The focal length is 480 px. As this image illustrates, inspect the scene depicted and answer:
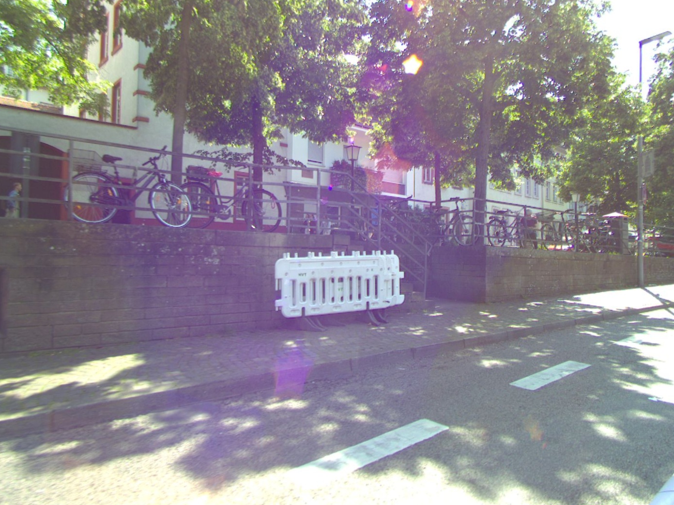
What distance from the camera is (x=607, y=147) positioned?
93.4 feet

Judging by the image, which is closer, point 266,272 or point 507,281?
point 266,272

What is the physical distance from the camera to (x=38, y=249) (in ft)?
17.3

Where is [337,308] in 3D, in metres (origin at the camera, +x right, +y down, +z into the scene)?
(0.00, 0.81, 7.38)

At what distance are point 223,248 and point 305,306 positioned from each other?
1434 millimetres

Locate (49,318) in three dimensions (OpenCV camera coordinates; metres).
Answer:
(-3.31, 0.73, 5.34)

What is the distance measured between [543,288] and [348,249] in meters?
5.97

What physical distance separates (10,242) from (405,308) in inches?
246

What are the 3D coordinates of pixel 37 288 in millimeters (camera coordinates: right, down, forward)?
(-3415, 393, 5276)

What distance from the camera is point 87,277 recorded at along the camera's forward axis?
18.4ft

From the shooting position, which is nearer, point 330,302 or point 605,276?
point 330,302

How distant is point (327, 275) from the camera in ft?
23.8

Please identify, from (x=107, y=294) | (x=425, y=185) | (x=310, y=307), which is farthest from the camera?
(x=425, y=185)

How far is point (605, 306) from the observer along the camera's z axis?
9.93m

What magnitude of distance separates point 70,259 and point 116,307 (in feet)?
2.58

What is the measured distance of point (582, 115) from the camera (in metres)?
13.7

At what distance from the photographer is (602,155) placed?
91.0 feet

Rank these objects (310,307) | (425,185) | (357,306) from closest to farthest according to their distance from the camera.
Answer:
1. (310,307)
2. (357,306)
3. (425,185)

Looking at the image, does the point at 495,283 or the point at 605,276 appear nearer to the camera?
the point at 495,283

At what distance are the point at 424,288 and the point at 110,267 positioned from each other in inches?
228

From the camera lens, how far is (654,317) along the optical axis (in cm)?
940

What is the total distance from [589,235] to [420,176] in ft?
50.6

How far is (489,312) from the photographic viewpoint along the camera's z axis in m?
8.84
